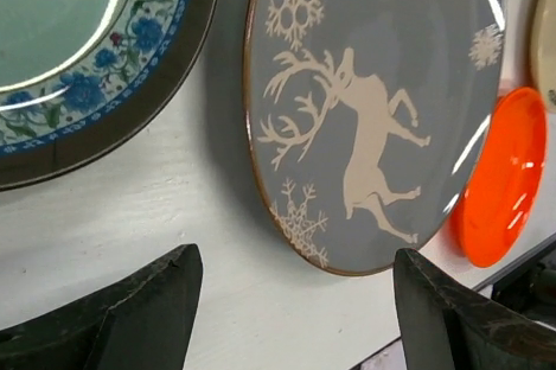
Input: Give the pixel coordinates of the grey deer plate. If it isn't there, say 'N/A'.
Output: (375, 94)
Input: Locate the small blue-green patterned plate and estimate the distance from the camera (m). If it isn't there, say 'N/A'.
Output: (49, 34), 0.14 m
Input: Is there an orange plate in view? True or false?
Output: True
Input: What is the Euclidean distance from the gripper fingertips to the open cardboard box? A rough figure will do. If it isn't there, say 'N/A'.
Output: N/A
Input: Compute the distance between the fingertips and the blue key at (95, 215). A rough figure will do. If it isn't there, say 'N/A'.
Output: N/A
